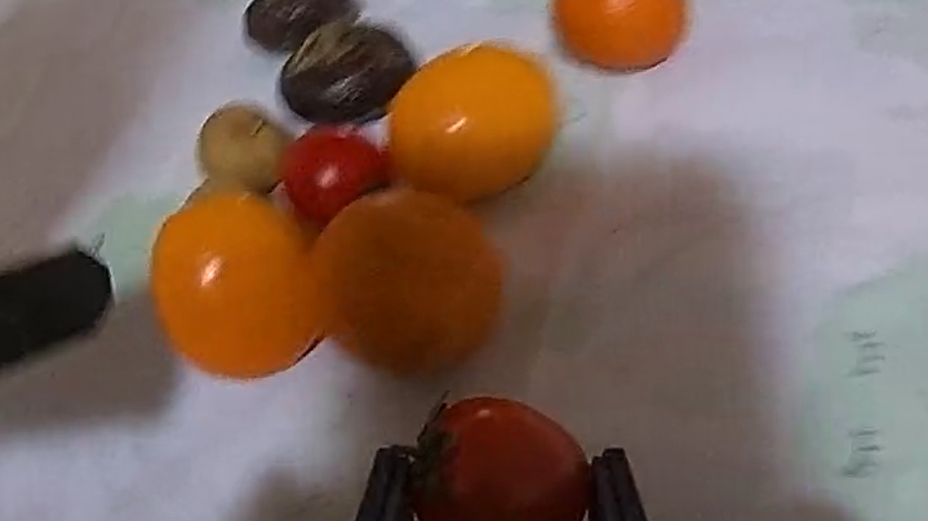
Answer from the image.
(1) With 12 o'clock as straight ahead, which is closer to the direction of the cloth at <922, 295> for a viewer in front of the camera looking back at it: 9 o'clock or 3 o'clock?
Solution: 9 o'clock
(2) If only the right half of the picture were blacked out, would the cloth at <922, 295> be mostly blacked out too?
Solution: yes
